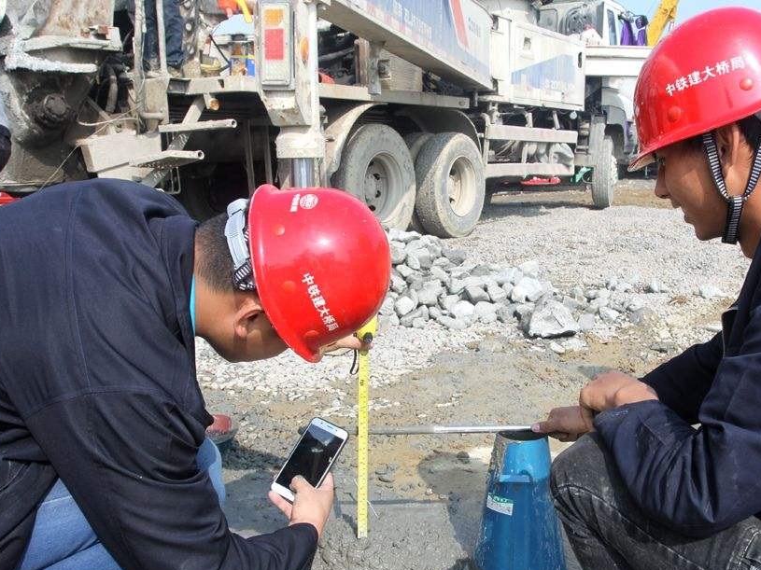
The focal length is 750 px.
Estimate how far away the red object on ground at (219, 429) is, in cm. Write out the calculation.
Endpoints: (227, 415), (214, 444)
True span ≈ 14.1 cm
Span in the image = √((227 - 214)² + (444 - 415)²) = 32 px
Distance = focal length · true span / span in the image = 750 · 14.1 / 32 = 330.5 cm
